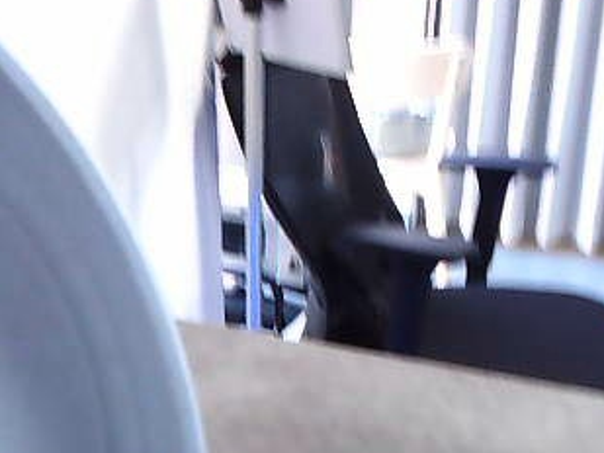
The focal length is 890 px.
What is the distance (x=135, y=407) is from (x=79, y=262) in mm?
27

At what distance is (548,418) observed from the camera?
81.4cm

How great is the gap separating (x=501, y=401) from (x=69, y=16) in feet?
2.370

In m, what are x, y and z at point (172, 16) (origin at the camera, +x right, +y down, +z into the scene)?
(-0.207, -0.334, 1.443)

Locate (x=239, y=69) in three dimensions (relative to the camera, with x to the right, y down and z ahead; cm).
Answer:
(-10.9, -27.0, 155.9)

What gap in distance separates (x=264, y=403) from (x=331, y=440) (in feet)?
0.276

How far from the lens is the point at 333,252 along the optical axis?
160.4cm

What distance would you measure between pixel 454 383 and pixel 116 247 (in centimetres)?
76.5

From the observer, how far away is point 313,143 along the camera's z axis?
1787mm

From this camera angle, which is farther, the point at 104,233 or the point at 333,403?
the point at 333,403

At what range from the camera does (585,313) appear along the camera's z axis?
175.0 centimetres

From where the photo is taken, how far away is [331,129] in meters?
1.877

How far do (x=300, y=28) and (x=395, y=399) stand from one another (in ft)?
1.940

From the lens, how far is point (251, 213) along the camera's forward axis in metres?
1.322

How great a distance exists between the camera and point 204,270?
1.651 metres

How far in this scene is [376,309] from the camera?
1.590 metres

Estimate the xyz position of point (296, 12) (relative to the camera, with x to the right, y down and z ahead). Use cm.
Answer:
(-1.0, -28.5, 123.2)

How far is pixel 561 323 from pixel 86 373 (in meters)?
1.640

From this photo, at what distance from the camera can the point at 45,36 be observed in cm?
110.6

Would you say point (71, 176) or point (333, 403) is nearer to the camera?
point (71, 176)
